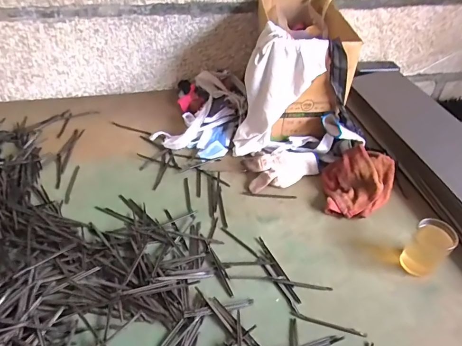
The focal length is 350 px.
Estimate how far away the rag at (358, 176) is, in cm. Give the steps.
Opposite edges: (360, 144), (360, 217)
Real size ≈ 14.1 cm
Size in the image = 217 − 144 = 73 px
Depth = focal length × real size ÷ size in the image = 350 × 14.1 ÷ 73 = 67.6 cm
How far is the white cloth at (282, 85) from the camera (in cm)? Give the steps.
Opposite edges: (278, 26), (235, 156)
Real size ≈ 28.4 cm
Size in the image = √((278 − 235)² + (156 − 26)²) = 137 px
Depth = focal length × real size ÷ size in the image = 350 × 28.4 ÷ 137 = 72.6 cm
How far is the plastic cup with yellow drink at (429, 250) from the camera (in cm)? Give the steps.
Opposite edges: (447, 224), (404, 270)
Real size ≈ 9.7 cm
Size in the image = √((447 − 404)² + (270 − 224)²) = 63 px
Depth = focal length × real size ÷ size in the image = 350 × 9.7 ÷ 63 = 53.9 cm
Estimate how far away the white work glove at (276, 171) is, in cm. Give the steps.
Opposite edges: (249, 184), (319, 170)
Real size ≈ 14.6 cm
Size in the image = √((319 − 249)² + (184 − 170)²) = 71 px
Depth = focal length × real size ÷ size in the image = 350 × 14.6 ÷ 71 = 72.0 cm
